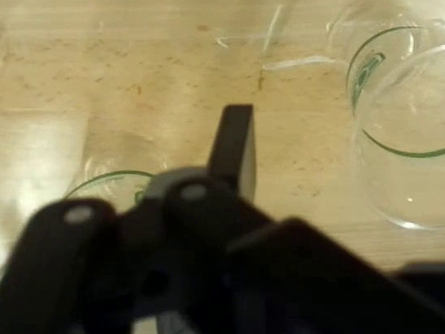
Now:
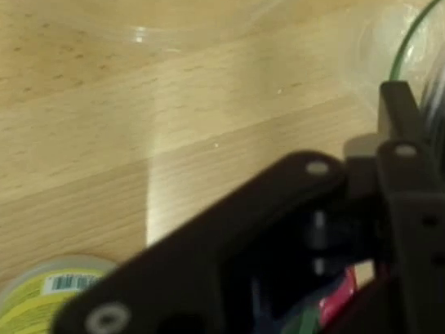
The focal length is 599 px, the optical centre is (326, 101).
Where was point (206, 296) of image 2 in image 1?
on the gripper
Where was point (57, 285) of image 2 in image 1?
out of view
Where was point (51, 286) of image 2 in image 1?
out of view
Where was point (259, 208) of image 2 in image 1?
on the gripper
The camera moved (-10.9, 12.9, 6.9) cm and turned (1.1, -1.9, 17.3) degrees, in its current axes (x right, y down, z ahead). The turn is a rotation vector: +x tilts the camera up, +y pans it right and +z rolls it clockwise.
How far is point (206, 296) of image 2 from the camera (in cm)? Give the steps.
In image 1: it moves with the camera, so can't triangulate
Depth ≈ 8.5 cm
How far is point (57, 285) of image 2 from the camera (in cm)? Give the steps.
In image 1: out of view, so can't triangulate
Depth ≈ 26.2 cm
